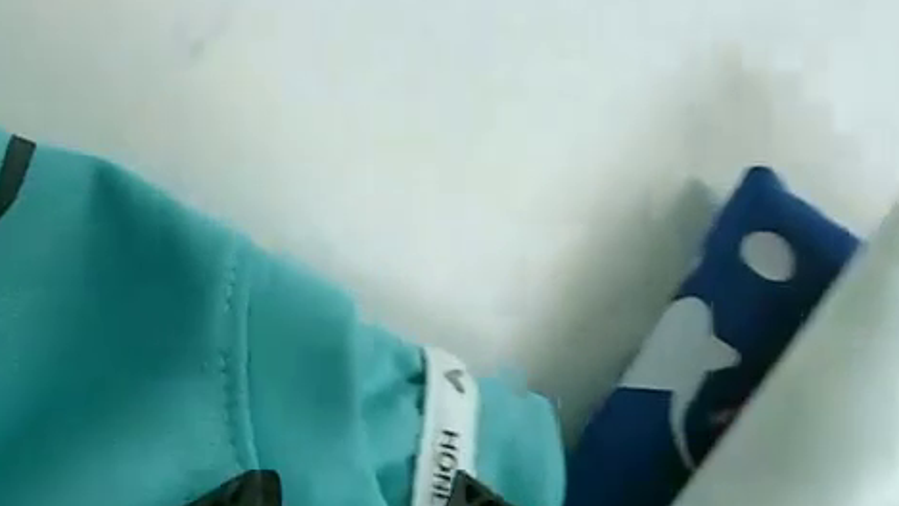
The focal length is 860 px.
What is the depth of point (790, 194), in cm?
17.6
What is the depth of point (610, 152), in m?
0.187
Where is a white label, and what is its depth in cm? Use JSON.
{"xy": [451, 395], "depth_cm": 16.1}
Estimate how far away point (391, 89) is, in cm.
17.8
